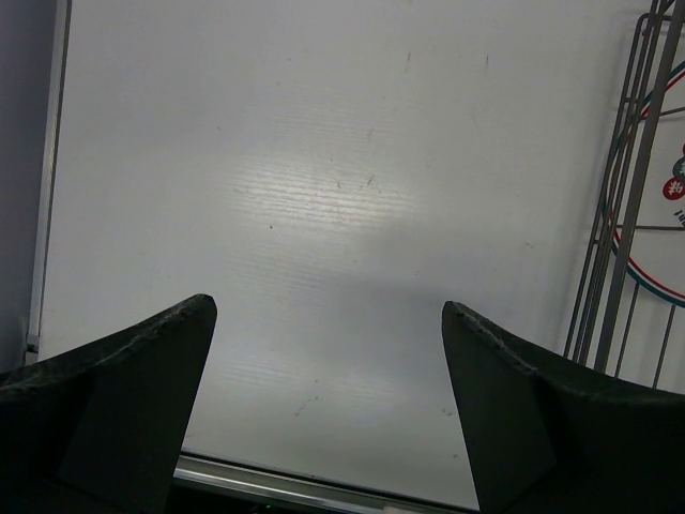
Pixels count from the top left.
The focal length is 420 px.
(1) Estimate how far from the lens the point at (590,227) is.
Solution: ~33.2 cm
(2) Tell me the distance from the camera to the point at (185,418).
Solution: ~12.1 cm
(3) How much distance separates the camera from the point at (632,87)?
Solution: ~32.0 cm
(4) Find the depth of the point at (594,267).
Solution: ~33.1 cm
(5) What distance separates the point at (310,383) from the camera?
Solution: ~36.5 cm
